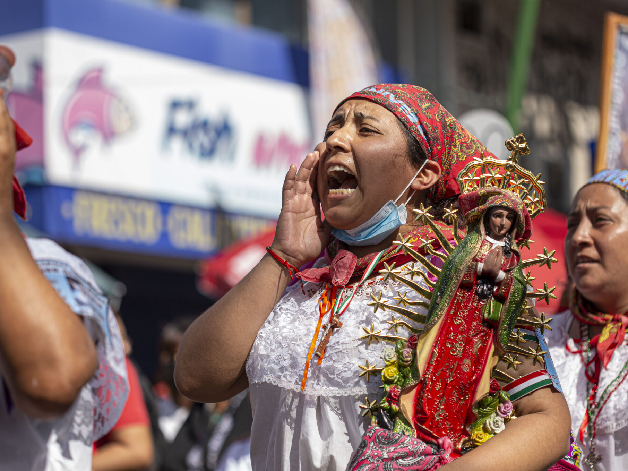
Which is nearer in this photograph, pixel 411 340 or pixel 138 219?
pixel 411 340

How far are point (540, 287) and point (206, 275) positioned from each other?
6.22m

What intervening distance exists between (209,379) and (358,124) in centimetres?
85

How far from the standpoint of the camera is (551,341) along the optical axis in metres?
6.58

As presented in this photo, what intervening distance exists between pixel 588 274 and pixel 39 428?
86.7 inches

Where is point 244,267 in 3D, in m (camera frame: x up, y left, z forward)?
(-0.29, 0.63, 14.60)

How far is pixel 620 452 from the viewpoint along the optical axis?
5.74 m

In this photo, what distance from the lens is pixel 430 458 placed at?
3732 millimetres

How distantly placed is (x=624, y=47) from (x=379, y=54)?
1377 cm

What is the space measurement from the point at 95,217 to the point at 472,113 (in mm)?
11108

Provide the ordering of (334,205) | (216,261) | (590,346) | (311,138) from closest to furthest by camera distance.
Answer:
(334,205) < (590,346) < (216,261) < (311,138)

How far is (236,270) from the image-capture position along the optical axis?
47.7 feet

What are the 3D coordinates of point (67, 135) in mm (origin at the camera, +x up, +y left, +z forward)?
(1200, 2957, 19382)

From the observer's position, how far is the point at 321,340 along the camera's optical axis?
4.35m

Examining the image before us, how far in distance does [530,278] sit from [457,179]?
47cm

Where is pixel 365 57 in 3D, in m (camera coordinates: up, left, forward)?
(2.52, -0.73, 22.89)

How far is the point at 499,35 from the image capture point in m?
29.1

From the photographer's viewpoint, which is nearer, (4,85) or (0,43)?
(4,85)

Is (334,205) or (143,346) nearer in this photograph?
(334,205)

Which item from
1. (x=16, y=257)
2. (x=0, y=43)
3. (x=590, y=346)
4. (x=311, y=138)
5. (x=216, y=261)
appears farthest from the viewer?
(x=311, y=138)

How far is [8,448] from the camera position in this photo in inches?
196

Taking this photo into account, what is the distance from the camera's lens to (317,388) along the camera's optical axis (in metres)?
4.29

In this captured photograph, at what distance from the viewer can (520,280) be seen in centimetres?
393
